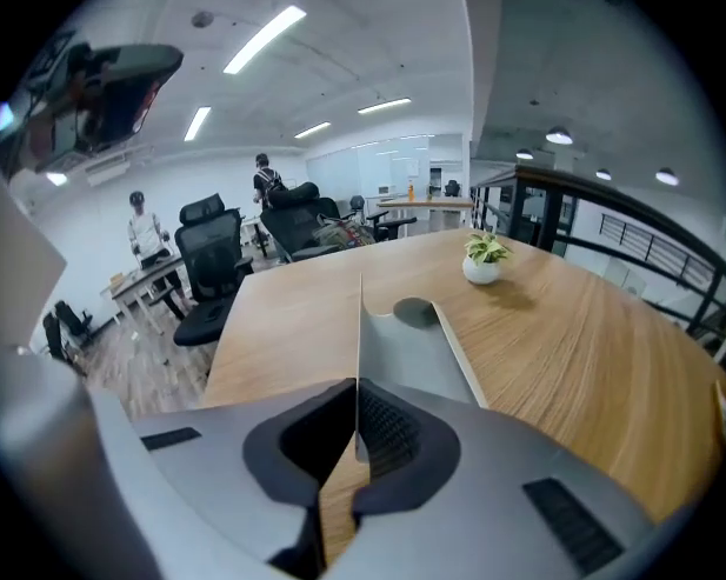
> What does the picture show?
A grey gripper with dark fingers reaches over a wooden table with a small potted plant on it, in an office with black chairs and people in the background.
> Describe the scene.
A wide fisheye view shows a bright office with a wood-grain table in front, holding a small potted plant in a round white pot and a grey metal object near the gripper. Black mesh office chairs stand beyond the table, and two people are in the background on the left. A dark railing runs along the right side, with round hanging lamps beyond it.
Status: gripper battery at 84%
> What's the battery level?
84%
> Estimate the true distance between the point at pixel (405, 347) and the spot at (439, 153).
572.4 cm
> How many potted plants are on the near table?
One
